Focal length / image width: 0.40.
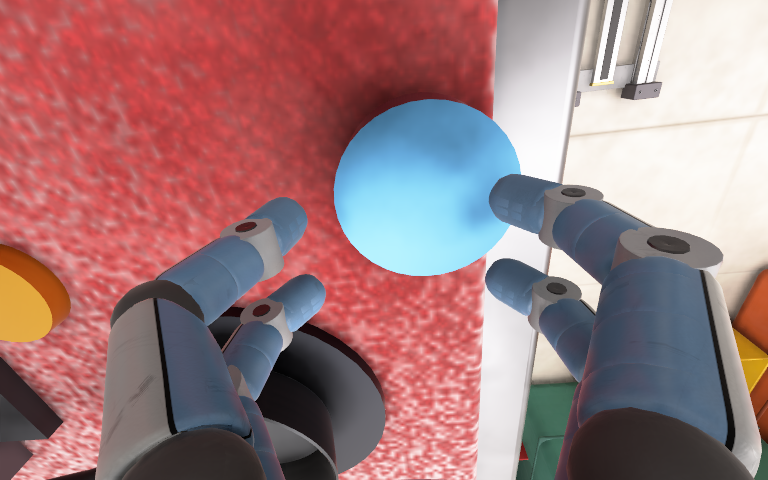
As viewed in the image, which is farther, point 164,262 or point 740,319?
point 740,319

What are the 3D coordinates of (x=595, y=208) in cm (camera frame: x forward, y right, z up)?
(8.8, 5.8, 0.9)

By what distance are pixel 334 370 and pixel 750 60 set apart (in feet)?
4.62

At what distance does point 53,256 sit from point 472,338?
29.8 centimetres

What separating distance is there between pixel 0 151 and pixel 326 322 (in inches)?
8.47

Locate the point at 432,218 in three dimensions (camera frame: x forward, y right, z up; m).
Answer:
(0.162, 0.024, 0.011)

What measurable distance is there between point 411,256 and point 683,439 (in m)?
0.14

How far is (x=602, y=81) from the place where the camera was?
929 millimetres

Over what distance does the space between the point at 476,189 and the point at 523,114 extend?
0.213 feet

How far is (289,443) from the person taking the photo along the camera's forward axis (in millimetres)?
293

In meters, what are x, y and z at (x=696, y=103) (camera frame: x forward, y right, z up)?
(0.978, 0.941, 0.411)

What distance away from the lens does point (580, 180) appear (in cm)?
109.8

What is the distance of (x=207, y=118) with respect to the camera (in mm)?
174

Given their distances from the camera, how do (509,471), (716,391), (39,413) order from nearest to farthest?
(716,391) → (39,413) → (509,471)

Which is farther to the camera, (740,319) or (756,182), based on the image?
(740,319)

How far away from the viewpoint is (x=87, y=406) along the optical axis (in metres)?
0.30

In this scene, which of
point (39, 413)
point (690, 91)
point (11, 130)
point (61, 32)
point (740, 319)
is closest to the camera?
point (61, 32)

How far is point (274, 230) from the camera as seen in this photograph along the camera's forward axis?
107 millimetres

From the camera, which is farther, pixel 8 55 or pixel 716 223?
pixel 716 223

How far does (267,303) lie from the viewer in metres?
0.13

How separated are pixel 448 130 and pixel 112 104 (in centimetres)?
17.5

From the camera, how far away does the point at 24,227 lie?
0.21 m

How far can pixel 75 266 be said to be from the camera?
0.726 ft
